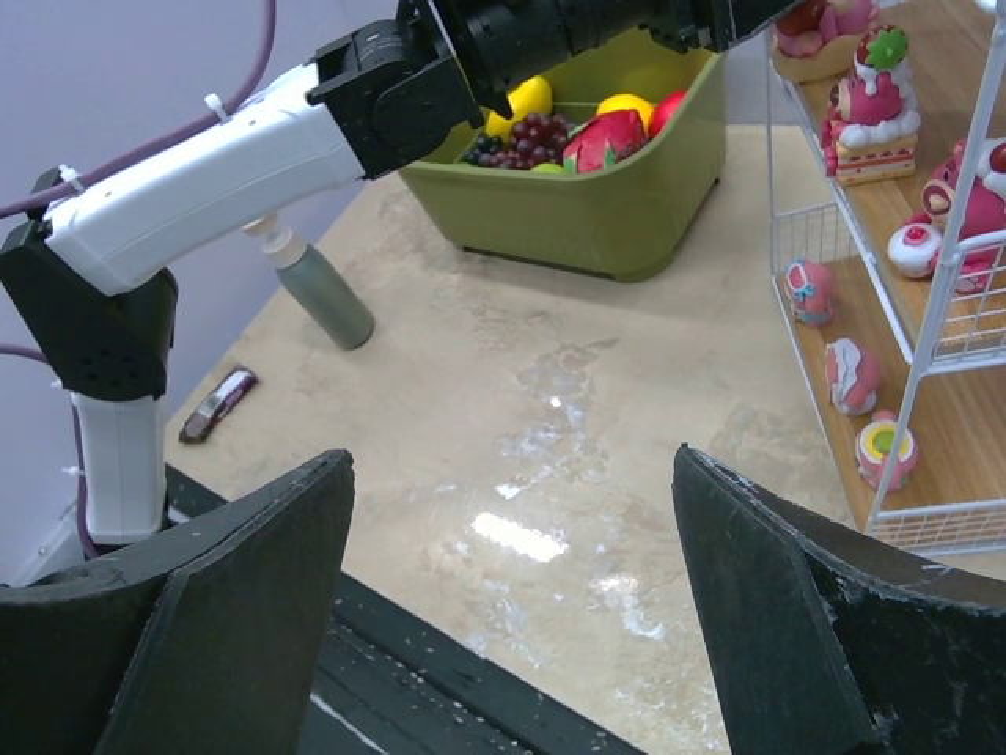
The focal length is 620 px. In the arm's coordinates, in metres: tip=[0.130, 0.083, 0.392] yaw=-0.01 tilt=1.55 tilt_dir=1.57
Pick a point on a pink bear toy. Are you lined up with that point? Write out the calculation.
Pink bear toy: at (854, 370)
Where the gripper would land if lowered straight down: (712, 730)
Gap right in the picture ≈ 0.158 m
Gap up in the picture ≈ 0.222 m
Picture right, in the arm's axes = (cos(yaw), sin(yaw)) = (cos(-0.01), sin(-0.01)) = (1.000, -0.010)
Picture up, in the arm's axes = (-sin(yaw), cos(yaw)) = (0.010, 1.000)
Move = gap right × picture right + gap up × picture up = 0.158 × (1.000, -0.010) + 0.222 × (0.010, 1.000) = (0.160, 0.220) m
Goal = tip + move = (0.130, 0.083) + (0.160, 0.220) = (0.290, 0.303) m
Length of the move = √(0.160² + 0.220²) = 0.272 m
Lined up (within 0.02 m)? 0.272 ≥ 0.02, so no
